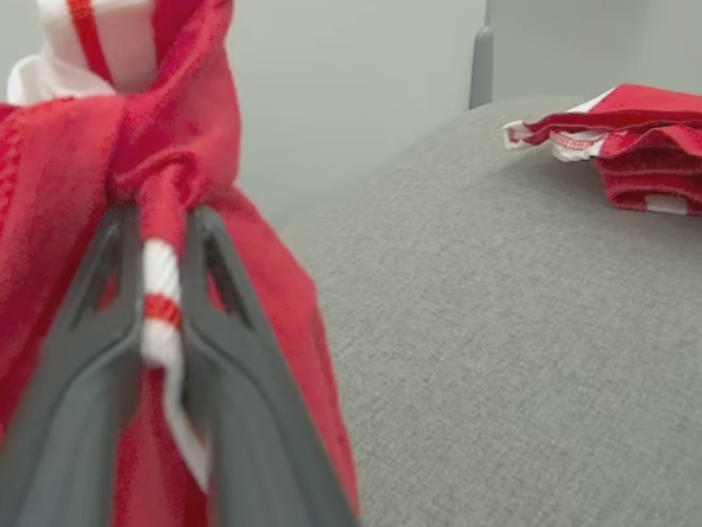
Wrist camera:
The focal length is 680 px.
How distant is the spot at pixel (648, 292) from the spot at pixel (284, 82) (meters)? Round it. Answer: It's about 0.50 m.
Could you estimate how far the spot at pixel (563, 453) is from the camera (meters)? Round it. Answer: I'd estimate 0.30 m.
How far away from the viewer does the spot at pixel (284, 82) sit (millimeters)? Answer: Estimated at 781 mm.
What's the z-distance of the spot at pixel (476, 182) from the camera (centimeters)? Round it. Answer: The spot at pixel (476, 182) sits about 48 cm away.
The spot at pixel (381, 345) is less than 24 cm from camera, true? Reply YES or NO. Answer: NO
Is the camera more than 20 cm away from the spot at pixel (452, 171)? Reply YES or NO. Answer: YES
